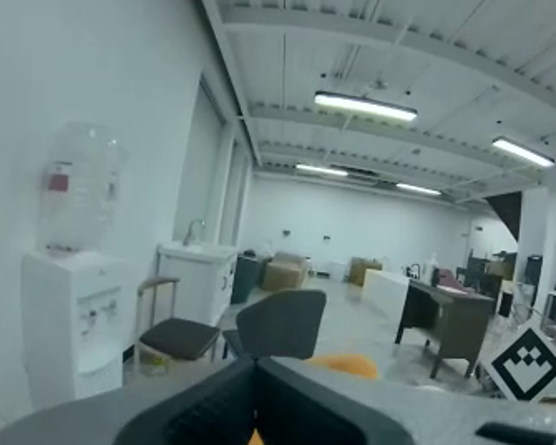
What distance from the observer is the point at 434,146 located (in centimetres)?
358.8

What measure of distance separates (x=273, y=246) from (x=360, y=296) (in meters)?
1.81

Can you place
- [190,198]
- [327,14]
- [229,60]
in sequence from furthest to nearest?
[190,198]
[229,60]
[327,14]

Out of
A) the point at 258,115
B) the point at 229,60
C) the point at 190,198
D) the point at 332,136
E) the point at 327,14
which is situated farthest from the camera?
the point at 332,136

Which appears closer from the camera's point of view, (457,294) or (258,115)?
(457,294)

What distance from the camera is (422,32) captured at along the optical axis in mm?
1706

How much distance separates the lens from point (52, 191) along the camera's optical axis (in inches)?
25.22

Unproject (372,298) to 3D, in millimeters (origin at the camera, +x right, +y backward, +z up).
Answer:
(1560, -3910, -1214)

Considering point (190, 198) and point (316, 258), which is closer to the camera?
point (190, 198)

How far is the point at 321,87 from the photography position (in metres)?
2.88

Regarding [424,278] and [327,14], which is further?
[424,278]

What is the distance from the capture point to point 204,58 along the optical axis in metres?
2.02

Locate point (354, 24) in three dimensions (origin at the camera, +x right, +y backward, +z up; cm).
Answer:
(64.4, -171.3, 158.6)

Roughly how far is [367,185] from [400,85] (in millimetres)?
2150

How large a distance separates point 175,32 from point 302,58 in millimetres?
1411

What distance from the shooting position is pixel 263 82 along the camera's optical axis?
2906 mm

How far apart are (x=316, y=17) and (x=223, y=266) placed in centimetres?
214.4

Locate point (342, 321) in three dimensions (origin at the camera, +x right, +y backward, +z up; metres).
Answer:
(0.833, -3.005, -1.234)

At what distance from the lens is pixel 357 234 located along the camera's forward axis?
4465 mm

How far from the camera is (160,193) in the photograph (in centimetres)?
164.6

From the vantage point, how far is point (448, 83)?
2275 millimetres

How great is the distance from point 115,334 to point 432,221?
5.13 meters

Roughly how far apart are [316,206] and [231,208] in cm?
150.7
